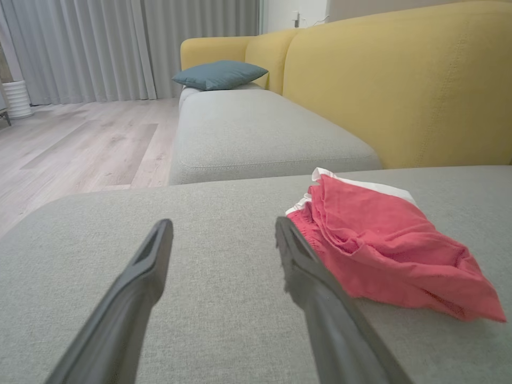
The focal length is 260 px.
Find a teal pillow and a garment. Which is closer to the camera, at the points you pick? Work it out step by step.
Teal pillow: pixel (226, 73), depth ≈ 159.5 cm
Garment: pixel (397, 263), depth ≈ 19.0 cm
Comparison: 19.0 < 159.5
Answer: garment
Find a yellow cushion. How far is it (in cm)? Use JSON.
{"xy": [425, 76], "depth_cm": 57.0}
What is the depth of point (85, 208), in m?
0.409
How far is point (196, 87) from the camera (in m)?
1.650
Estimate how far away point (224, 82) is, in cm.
156.5
